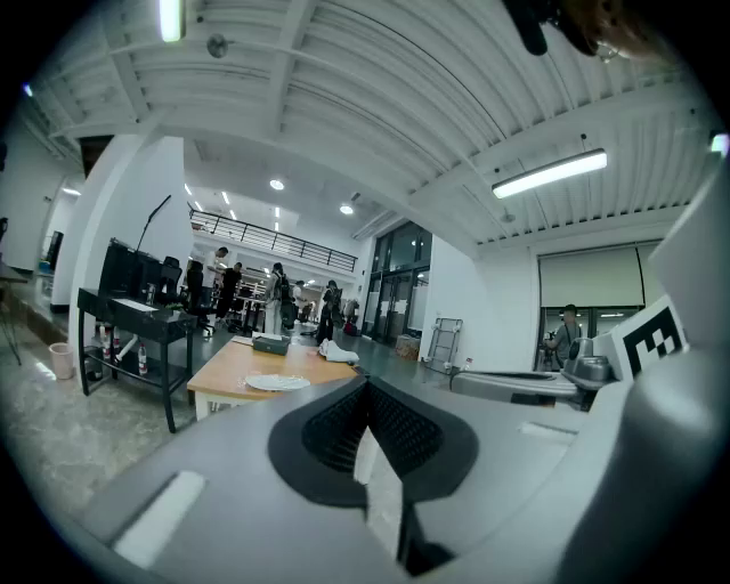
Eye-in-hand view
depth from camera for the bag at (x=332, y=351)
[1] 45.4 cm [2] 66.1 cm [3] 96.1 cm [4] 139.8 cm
4
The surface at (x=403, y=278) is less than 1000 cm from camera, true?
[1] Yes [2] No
1
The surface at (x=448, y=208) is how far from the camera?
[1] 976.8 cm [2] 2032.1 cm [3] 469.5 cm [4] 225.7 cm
4
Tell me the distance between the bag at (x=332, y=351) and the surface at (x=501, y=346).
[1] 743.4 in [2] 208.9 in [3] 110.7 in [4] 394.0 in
3
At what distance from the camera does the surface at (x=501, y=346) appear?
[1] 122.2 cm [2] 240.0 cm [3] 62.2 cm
2
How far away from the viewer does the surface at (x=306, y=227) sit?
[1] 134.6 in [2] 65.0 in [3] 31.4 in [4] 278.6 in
4
